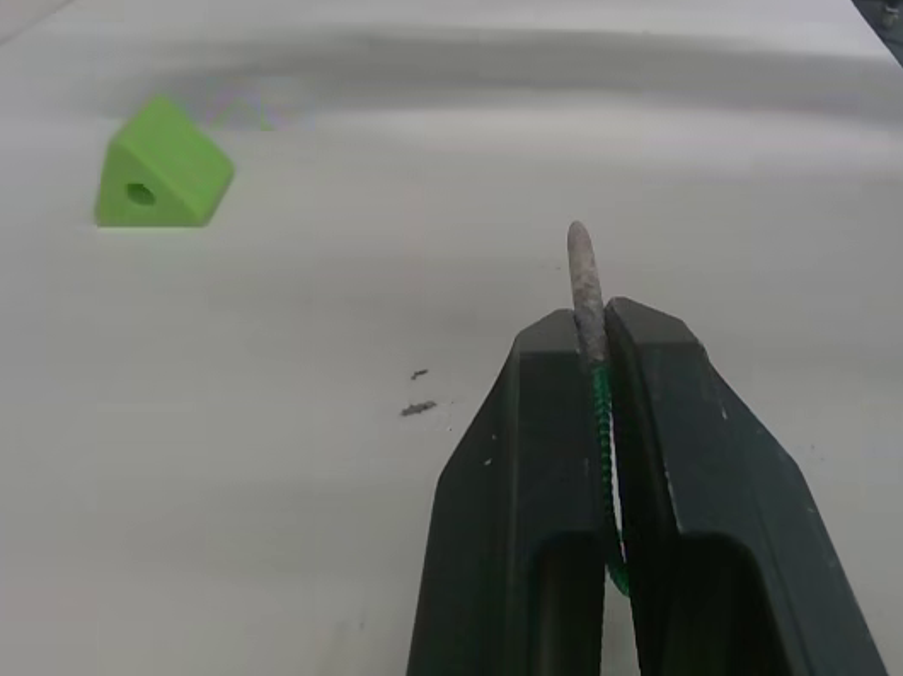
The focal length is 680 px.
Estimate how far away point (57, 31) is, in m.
0.312
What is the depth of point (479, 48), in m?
0.287
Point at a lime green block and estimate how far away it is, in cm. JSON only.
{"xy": [167, 177], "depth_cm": 18.5}
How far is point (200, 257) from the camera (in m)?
0.184
